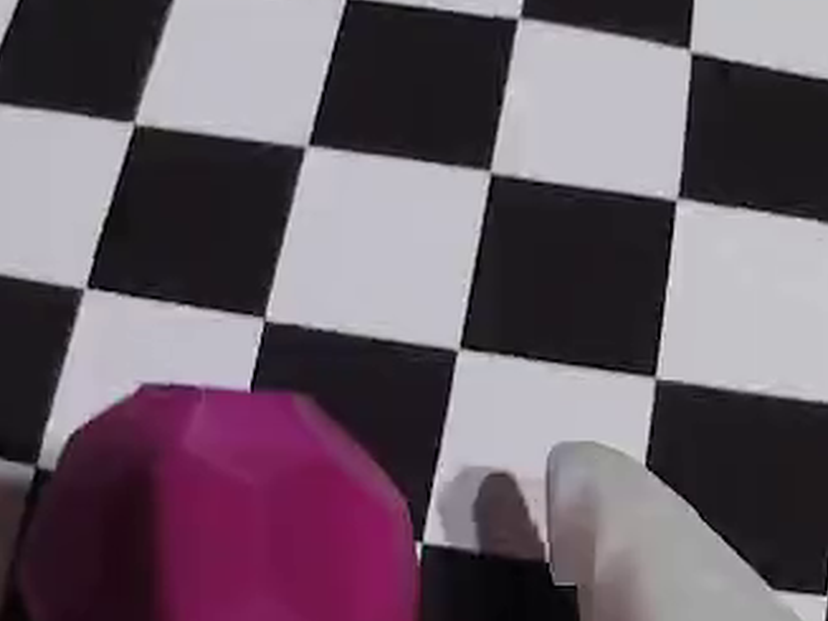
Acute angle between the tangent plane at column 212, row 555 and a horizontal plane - 7°
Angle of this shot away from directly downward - 24°
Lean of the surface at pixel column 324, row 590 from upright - 50°
